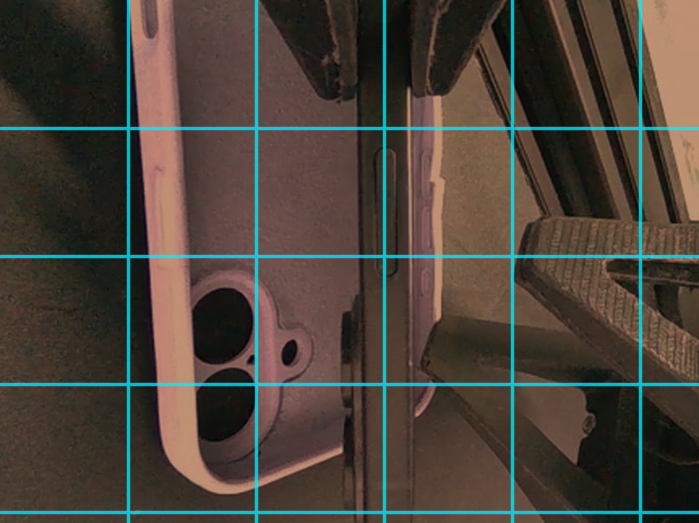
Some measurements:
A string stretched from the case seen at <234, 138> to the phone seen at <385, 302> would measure 6 centimetres.
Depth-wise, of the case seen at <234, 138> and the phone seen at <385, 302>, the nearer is the phone.
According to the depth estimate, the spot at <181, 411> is 12 centimetres from the camera.
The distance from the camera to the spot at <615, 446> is 16 centimetres.
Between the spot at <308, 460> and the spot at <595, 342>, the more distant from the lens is the spot at <308, 460>.
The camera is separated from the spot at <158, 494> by 13 centimetres.
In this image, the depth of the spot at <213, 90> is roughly 13 centimetres.
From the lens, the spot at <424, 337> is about 16 centimetres away.
